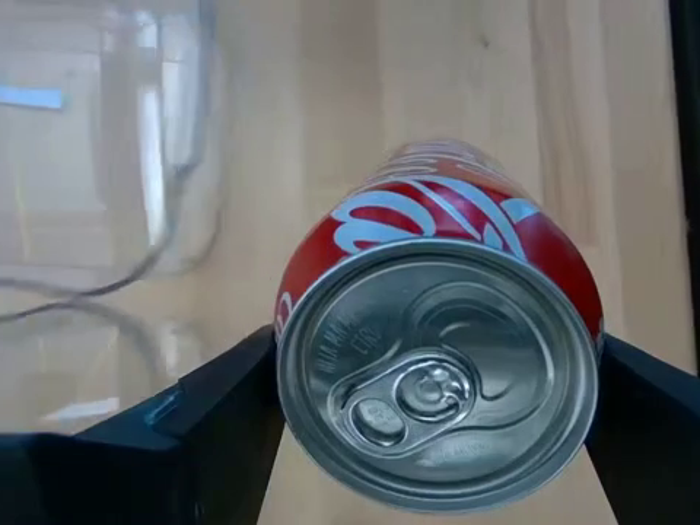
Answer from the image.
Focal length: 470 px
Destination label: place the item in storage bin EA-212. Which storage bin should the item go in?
Storage bin EA-212

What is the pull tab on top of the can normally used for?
Opening the can

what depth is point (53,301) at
0.260 m

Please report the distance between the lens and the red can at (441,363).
0.084 m

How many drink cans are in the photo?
There is one drink can.

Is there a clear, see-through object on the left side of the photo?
Yes, there is a clear object on the left side.

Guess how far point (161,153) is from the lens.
0.269 m

